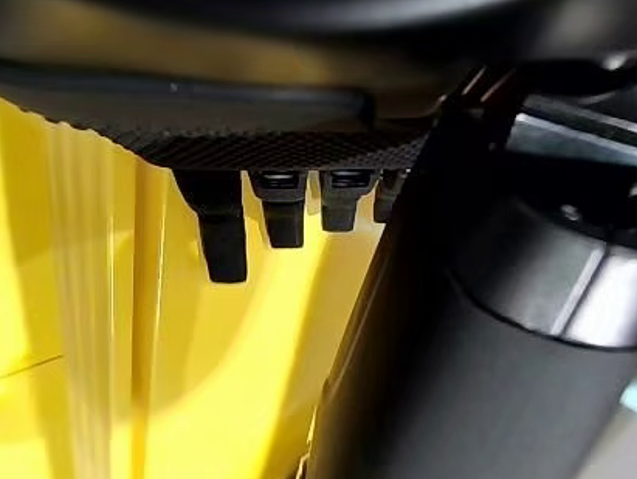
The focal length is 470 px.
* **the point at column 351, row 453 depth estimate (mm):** 74
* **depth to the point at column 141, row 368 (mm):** 192
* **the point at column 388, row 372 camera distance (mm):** 68
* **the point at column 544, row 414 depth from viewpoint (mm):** 60
